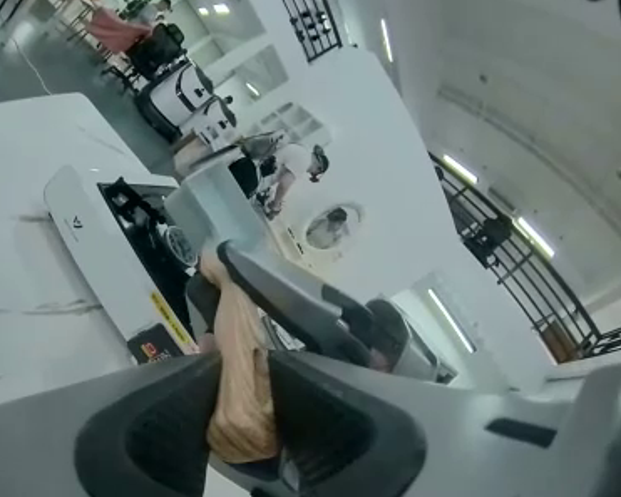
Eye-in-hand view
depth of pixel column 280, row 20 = 2.99 m.
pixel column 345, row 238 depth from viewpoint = 2.34 m.
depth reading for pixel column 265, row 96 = 3.32 m.
